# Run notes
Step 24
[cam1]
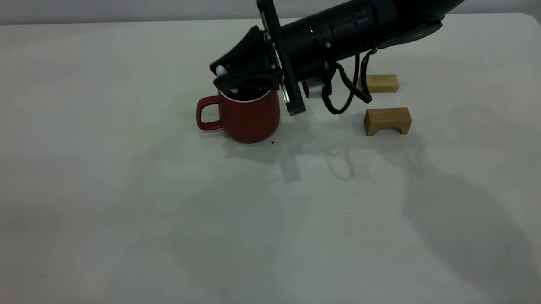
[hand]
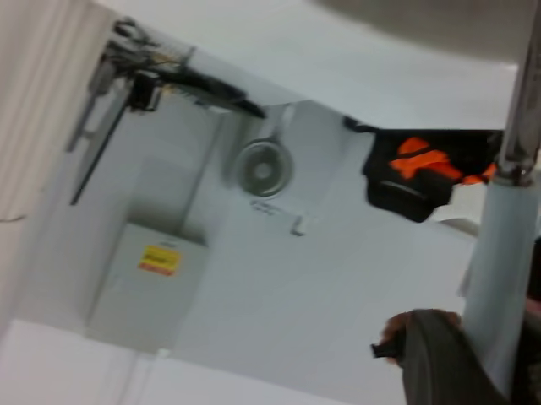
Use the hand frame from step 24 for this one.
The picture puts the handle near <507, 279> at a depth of 11.7 cm.
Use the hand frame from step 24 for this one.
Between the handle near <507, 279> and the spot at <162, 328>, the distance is 252.3 cm.
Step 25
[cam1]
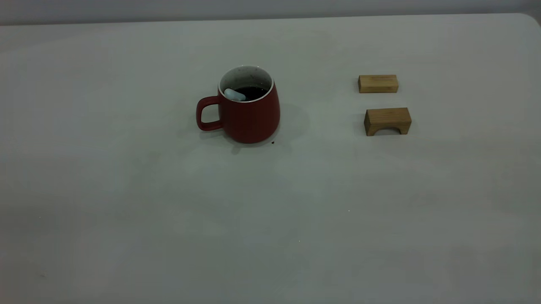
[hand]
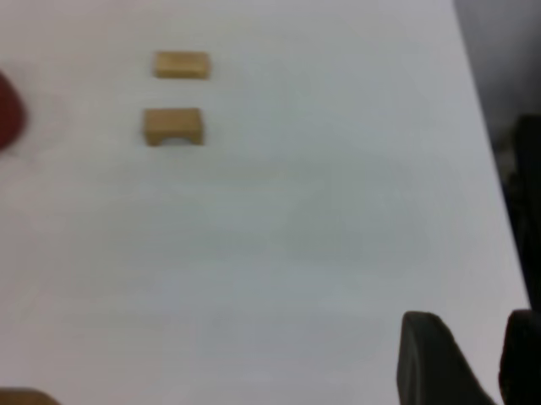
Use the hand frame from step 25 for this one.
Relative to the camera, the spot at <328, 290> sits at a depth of 48.1 cm.
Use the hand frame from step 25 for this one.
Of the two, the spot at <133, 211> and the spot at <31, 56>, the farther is the spot at <31, 56>.
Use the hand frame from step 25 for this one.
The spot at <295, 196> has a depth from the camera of 52.5 cm.
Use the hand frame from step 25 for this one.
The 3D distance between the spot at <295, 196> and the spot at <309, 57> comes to 18.7 cm.
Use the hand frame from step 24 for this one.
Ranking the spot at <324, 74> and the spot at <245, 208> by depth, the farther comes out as the spot at <245, 208>.
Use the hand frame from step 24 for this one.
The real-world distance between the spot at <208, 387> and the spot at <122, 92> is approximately 168.4 cm.
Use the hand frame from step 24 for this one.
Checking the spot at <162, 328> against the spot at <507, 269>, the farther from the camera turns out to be the spot at <162, 328>.
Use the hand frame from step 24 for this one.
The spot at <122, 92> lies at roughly 148.3 cm from the camera.
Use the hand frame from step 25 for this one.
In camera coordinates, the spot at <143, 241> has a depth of 49.7 cm.
